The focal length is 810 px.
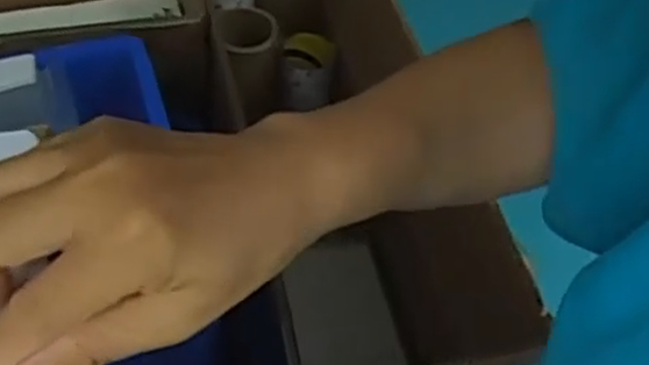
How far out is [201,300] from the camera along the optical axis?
0.276 meters

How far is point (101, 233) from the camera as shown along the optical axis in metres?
0.254

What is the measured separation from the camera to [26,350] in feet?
0.857

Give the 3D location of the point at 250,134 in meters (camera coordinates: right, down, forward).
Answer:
(-0.029, -0.019, 0.318)

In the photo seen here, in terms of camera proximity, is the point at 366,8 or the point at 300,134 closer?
the point at 300,134

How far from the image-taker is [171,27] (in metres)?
0.903

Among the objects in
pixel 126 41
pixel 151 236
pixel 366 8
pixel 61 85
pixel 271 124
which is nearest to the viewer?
pixel 151 236

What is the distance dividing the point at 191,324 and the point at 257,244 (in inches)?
1.43

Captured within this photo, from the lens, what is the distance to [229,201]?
0.908ft

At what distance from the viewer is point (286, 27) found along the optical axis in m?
1.292

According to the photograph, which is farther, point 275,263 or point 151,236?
point 275,263

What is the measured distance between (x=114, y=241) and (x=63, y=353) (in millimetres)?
47

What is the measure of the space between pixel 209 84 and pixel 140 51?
161 mm

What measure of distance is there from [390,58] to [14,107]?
75.5cm

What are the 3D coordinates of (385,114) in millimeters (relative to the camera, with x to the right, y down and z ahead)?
(25, -29, 345)

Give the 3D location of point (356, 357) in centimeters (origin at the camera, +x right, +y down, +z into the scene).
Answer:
(3.8, 21.6, 101.7)

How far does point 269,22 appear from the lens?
112.1 centimetres

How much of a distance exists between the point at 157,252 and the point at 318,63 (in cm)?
103.1

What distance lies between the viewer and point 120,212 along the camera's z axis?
25.4 cm

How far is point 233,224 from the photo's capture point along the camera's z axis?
27.4 cm

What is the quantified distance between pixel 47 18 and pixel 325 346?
57.3 centimetres

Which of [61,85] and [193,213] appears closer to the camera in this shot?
[193,213]

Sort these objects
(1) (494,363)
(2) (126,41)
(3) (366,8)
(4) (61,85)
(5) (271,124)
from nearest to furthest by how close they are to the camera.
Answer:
1. (5) (271,124)
2. (1) (494,363)
3. (4) (61,85)
4. (2) (126,41)
5. (3) (366,8)
